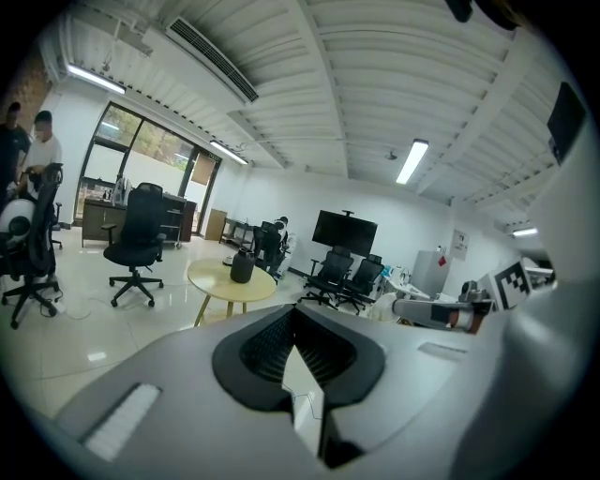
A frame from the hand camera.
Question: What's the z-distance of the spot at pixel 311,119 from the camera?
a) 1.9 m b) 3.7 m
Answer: a

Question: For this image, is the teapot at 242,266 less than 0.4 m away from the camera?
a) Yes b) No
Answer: b

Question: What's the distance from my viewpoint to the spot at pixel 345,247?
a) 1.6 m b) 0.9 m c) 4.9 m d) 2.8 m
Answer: d

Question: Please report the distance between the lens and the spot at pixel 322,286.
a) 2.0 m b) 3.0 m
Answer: a

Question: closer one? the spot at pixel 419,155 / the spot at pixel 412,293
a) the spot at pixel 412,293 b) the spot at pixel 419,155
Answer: b

